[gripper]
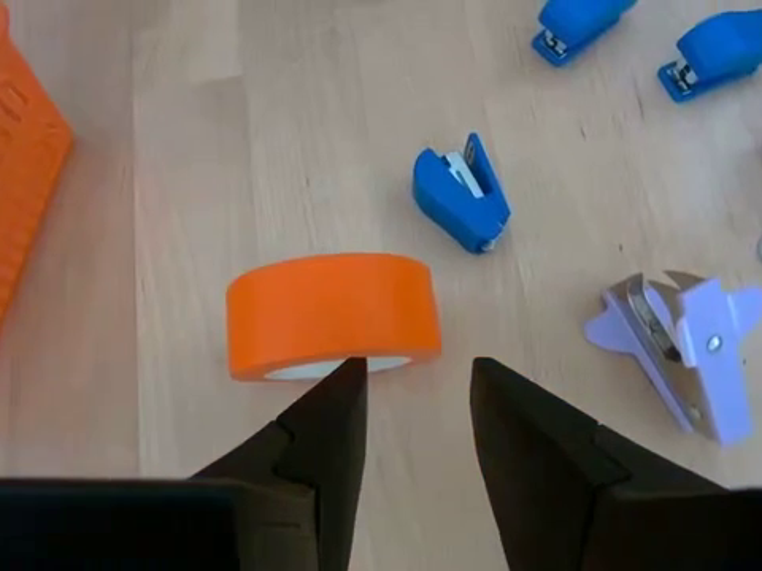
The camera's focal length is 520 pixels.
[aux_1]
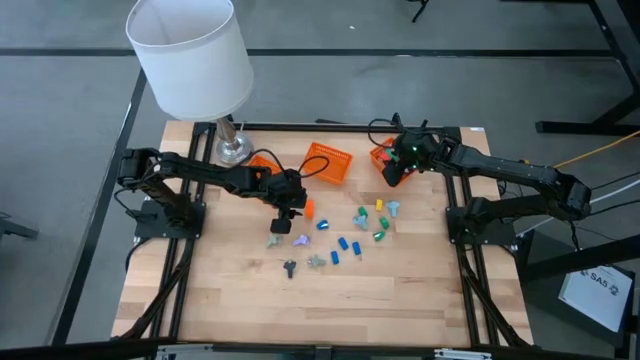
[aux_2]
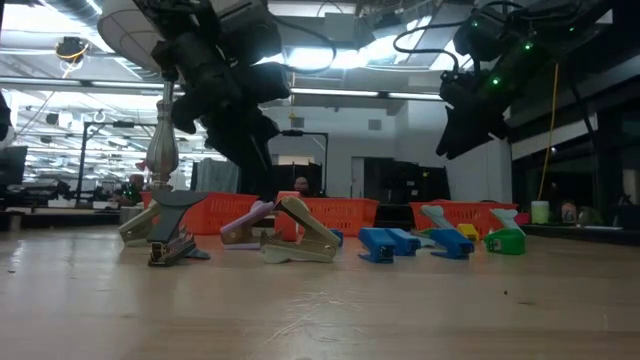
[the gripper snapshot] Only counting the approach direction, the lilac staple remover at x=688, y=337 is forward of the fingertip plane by 2.8 cm.
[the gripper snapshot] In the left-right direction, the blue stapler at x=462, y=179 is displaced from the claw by 2.2 cm to the right.
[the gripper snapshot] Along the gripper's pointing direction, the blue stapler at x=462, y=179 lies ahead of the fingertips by 8.3 cm.
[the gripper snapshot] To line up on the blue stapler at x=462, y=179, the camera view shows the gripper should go up.
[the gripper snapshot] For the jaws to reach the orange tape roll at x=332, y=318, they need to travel 1.9 cm to the left, 0.7 cm up and 1.8 cm forward.
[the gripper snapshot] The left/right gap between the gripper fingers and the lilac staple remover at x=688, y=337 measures 7.5 cm to the right.
